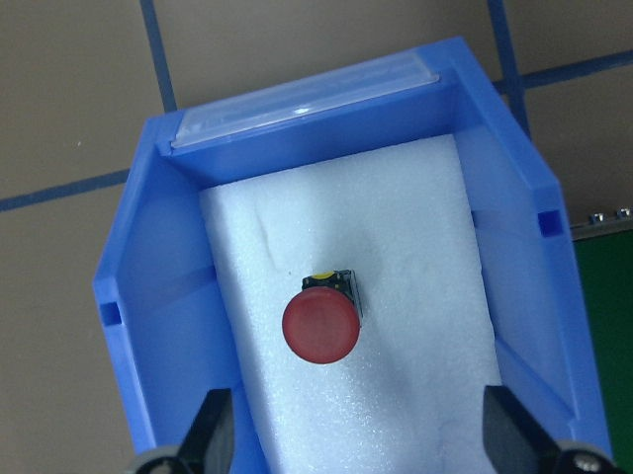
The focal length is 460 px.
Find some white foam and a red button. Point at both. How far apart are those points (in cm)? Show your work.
White foam: pixel (383, 214), depth: about 29.1 cm
Red button: pixel (321, 323), depth: about 22.1 cm
Offset in the image plane: about 6.9 cm
Depth offset = 29.1 - 22.1 = 7.0 cm
Straight-line distance = sqrt(offset in the image plane^2 + depth offset^2) = sqrt(6.9^2 + 7.0^2) = 9.8 cm
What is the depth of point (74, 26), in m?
0.342
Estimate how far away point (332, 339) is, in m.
0.221
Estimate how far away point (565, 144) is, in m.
0.307
